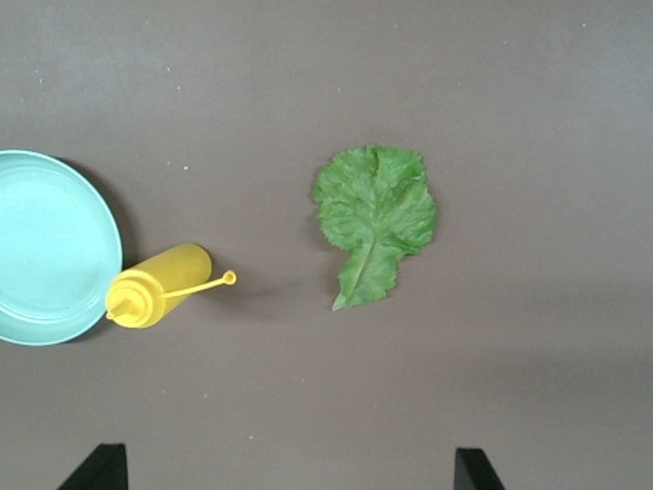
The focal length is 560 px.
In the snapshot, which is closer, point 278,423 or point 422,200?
point 422,200

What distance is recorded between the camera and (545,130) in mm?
530

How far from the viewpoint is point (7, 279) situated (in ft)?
1.91

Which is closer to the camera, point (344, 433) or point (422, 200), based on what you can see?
point (422, 200)

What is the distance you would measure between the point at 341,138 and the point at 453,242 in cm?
15.1

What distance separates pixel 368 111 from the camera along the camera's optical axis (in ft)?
1.76

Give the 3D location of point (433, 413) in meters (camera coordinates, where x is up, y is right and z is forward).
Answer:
(-0.178, 0.113, 0.583)

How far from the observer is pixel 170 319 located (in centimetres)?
58.5

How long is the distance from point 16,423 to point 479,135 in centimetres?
58.6

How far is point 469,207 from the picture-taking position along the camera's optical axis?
21.52 inches

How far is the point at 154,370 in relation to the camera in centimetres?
59.6

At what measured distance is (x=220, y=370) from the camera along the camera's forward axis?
59.1 centimetres

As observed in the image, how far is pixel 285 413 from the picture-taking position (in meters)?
0.59

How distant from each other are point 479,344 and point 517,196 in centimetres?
15.5

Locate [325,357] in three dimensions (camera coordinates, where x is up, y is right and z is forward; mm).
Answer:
(-118, -1, 581)

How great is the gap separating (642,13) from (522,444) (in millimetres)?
440

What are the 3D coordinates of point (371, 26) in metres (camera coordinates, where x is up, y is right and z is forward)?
(0.205, 0.043, 0.525)

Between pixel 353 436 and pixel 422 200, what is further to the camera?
pixel 353 436

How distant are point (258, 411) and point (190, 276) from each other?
0.18m

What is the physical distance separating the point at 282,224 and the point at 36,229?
254 mm

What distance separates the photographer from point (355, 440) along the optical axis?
594 mm
